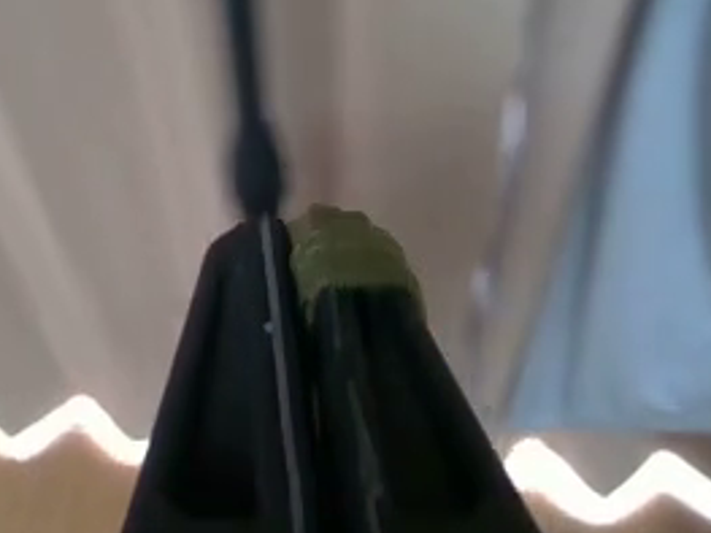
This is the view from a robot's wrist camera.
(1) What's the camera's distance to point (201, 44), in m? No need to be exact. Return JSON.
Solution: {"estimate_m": 0.63}
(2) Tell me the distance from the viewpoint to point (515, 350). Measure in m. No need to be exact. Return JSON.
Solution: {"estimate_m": 0.91}
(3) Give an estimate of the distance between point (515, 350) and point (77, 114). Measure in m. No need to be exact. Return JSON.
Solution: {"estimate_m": 0.48}
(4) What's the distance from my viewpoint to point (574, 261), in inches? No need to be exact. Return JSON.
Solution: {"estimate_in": 31}
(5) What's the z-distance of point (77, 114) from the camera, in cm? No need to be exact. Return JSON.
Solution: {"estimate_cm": 72}
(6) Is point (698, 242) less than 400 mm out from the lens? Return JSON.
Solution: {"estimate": false}
